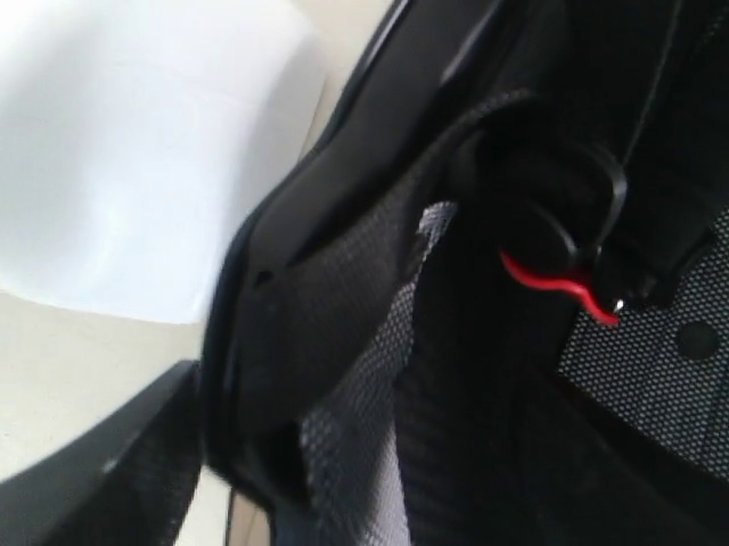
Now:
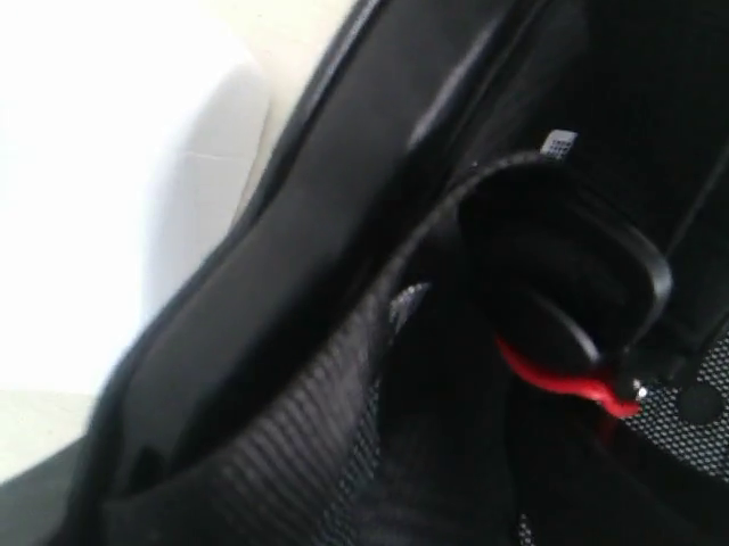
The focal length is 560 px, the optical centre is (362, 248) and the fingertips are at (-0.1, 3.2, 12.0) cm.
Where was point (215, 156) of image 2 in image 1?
[283, 117]
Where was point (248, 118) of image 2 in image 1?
[311, 86]
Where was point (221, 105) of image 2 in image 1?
[293, 70]
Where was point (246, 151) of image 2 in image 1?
[308, 116]
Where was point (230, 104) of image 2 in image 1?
[299, 70]
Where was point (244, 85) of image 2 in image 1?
[310, 56]
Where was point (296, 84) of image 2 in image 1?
[351, 60]
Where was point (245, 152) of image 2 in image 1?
[307, 116]
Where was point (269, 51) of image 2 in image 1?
[329, 30]
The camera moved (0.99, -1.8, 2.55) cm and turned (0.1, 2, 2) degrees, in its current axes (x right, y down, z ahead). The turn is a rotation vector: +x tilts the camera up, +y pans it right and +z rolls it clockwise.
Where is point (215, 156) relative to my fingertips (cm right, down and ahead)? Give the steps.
In image 1: (283, 117)
Lens distortion: small
With the camera's turn undone = (283, 117) rotated by (-0.1, -2, -2) degrees = (258, 120)
Shift in x = 258 - 215 = 43 px
Pixels from centre = 258 - 362 = -104 px
Depth = (focal length · move right - pixels from centre · move ahead) / shift = (560 · 0.99 - (-104) · 2.55) / 43 = (554.4 - (-265.2)) / 43 = 819.6 / 43 = 19.1 cm
Right of the camera = (x - centre x) · depth / focal length = (215 - 362) · 19.1 / 560 = -5.0 cm
Down from the camera = (y - centre y) · depth / focal length = (156 - 248) · 19.1 / 560 = -3.1 cm
From the fingertips = (right, down, depth) - fingertips = (-5.0, -3.1, 19.1) - (-0.1, 3.2, 12.0) = (-4.9, -6.3, 7.1) cm
Between the fingers? no
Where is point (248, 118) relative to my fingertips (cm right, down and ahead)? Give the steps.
In image 1: (311, 86)
Lens distortion: small
With the camera's turn undone = (311, 86) rotated by (-0.1, -2, -2) degrees = (286, 89)
Shift in x = 286 - 248 = 38 px
Pixels from centre = 286 - 362 = -76 px
Depth = (focal length · move right - pixels from centre · move ahead) / shift = (560 · 0.99 - (-76) · 2.55) / 38 = (554.4 - (-193.8)) / 38 = 748.2 / 38 = 19.7 cm
Right of the camera = (x - centre x) · depth / focal length = (248 - 362) · 19.7 / 560 = -4.0 cm
Down from the camera = (y - centre y) · depth / focal length = (118 - 248) · 19.7 / 560 = -4.6 cm
From the fingertips = (right, down, depth) - fingertips = (-4.0, -4.6, 19.7) - (-0.1, 3.2, 12.0) = (-3.9, -7.8, 7.7) cm
Between the fingers? no
